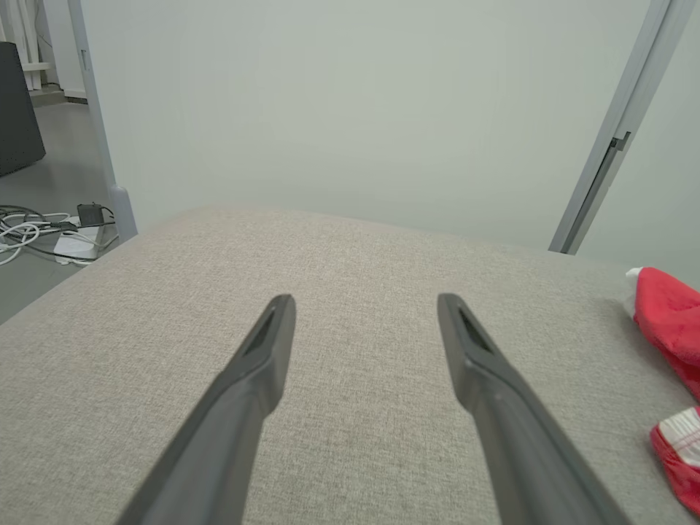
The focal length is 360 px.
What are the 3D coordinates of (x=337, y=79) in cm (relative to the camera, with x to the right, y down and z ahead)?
(-2.0, -32.7, 65.2)

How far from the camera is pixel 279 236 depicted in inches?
16.01

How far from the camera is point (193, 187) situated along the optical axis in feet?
2.644

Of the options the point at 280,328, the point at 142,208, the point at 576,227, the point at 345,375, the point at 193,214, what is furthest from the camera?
the point at 142,208

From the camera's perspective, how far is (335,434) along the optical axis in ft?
0.648

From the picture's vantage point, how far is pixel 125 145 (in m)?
0.785

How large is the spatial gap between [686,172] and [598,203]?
159mm

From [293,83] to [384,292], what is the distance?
51.5 cm

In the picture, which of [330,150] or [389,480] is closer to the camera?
[389,480]

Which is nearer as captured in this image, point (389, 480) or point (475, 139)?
point (389, 480)

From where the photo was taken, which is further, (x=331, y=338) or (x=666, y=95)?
(x=666, y=95)

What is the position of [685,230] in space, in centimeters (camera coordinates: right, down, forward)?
(68.2, -6.6, 66.9)

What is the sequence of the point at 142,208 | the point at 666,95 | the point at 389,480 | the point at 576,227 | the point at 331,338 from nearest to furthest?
the point at 389,480
the point at 331,338
the point at 666,95
the point at 576,227
the point at 142,208

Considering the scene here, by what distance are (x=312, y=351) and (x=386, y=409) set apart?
0.218ft

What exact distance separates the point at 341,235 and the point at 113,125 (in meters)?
0.636

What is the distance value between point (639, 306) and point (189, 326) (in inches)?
13.88

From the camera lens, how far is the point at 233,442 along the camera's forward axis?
0.065m

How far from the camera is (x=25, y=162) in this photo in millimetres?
1593

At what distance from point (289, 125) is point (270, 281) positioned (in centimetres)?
47.7

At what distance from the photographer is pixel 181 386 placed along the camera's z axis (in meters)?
0.221

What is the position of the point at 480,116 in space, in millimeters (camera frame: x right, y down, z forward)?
(235, -264, 639)

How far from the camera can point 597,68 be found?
0.572 metres

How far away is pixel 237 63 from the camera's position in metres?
0.668
